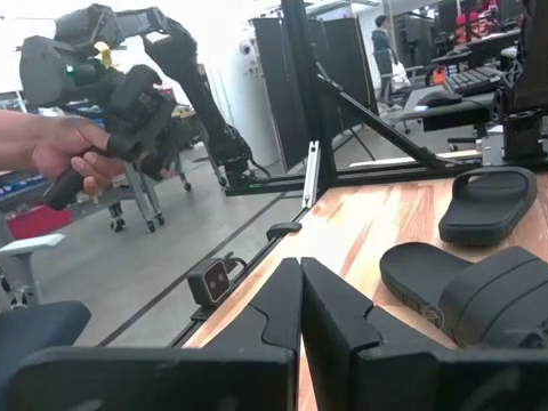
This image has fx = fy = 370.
[request] how much sideways and how much vertical for the gripper to target the wide strap near (509,292)
[reply] 18.1 cm right, 10.7 cm down.
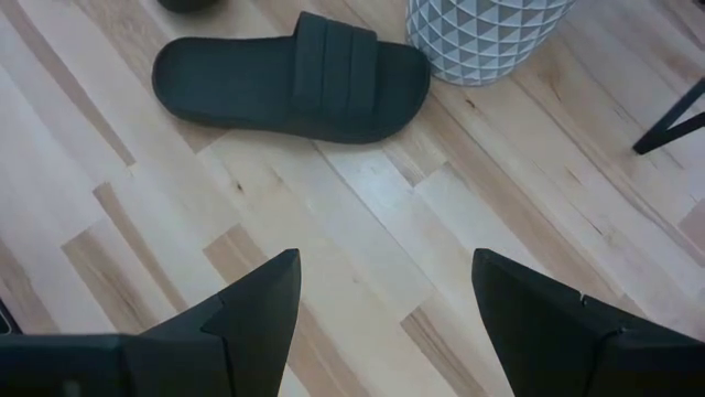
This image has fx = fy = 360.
[request] how much sideways and how much vertical for the gripper to target the wide strap near (336,45)
[reply] 2.5 cm left, 7.1 cm up.
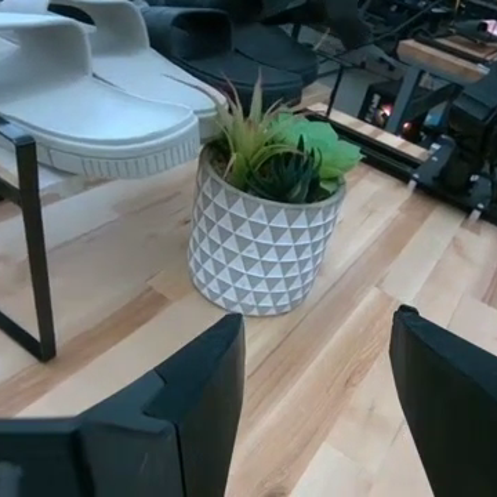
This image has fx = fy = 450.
[request] how much sideways and how much vertical for the gripper to target the black slide near (191,32)
[reply] 9.1 cm left, 10.9 cm up.
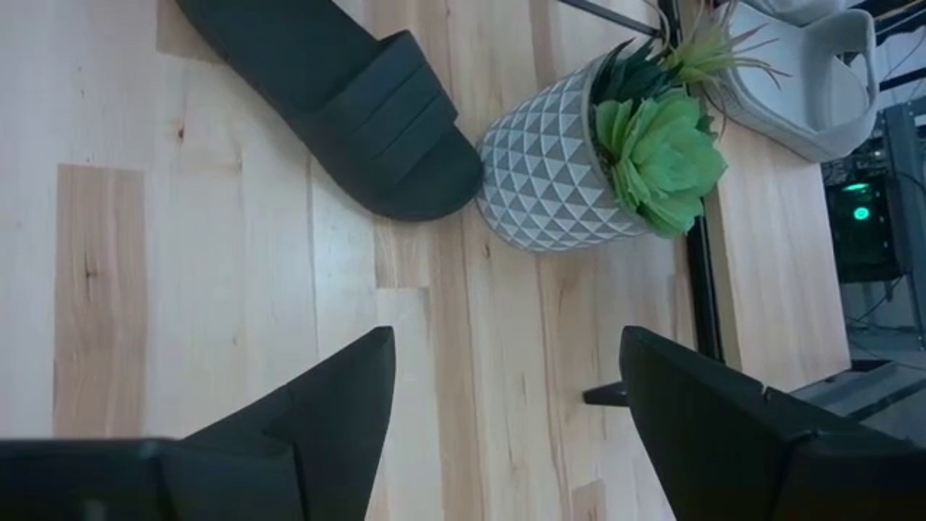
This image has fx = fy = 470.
[request] how much sideways and how much vertical for the gripper to target the wide strap near (381,123)
[reply] 6.3 cm left, 3.4 cm up.
